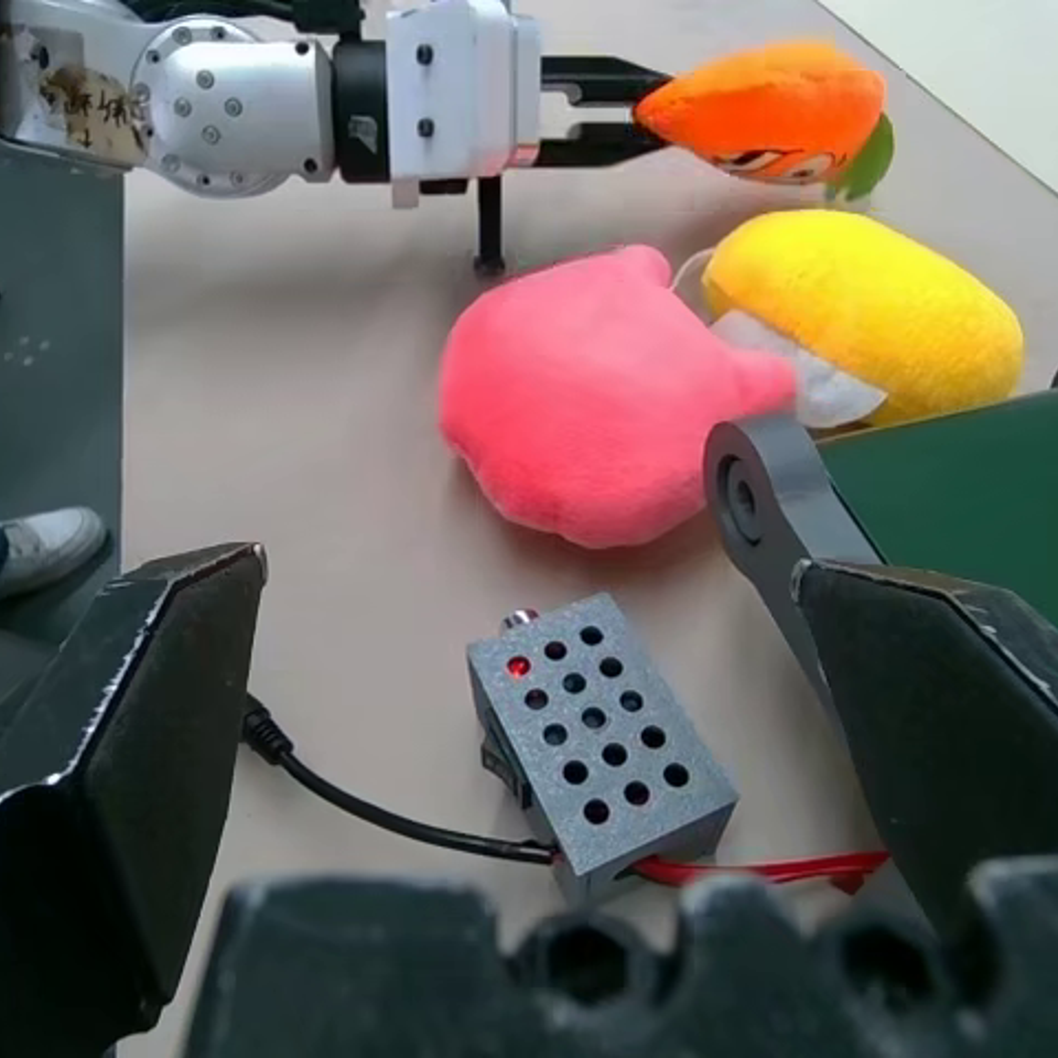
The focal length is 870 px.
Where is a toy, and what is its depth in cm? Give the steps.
Pixel: (587, 386)
Edge pixels: (496, 509), (677, 301)
Size in pixels = sqrt((677 - 496)^2 + (509 - 301)^2) = 276 px
Actual size ≈ 7.9 cm
Depth = focal length * actual size / size in pixels = 870 * 7.9 / 276 = 24.9 cm
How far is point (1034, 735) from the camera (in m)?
0.064
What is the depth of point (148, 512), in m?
0.286
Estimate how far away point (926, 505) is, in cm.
18.5
